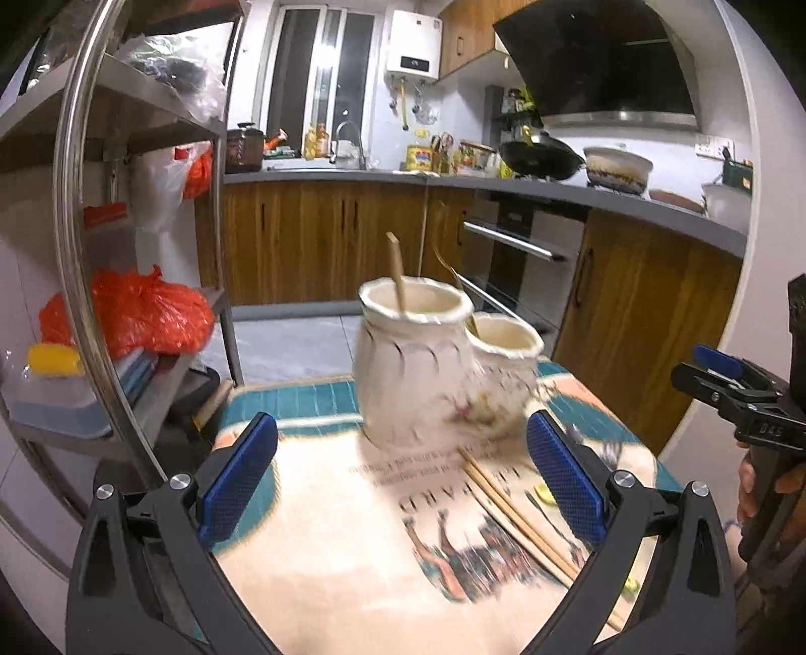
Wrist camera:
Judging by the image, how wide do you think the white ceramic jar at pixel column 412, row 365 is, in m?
0.091
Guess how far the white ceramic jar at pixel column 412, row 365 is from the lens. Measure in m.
0.209
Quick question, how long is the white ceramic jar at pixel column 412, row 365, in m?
0.146
